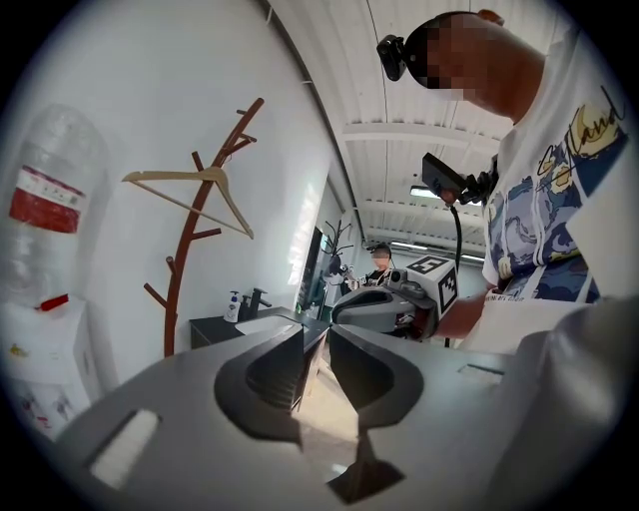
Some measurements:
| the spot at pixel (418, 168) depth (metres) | 1.72 |
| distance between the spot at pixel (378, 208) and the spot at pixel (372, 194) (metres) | 0.37 |
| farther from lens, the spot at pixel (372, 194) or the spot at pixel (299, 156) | spot at pixel (372, 194) |
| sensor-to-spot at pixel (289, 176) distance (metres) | 1.09 |
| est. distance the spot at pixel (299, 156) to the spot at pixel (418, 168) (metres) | 1.69 |
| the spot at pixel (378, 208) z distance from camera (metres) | 2.92 |
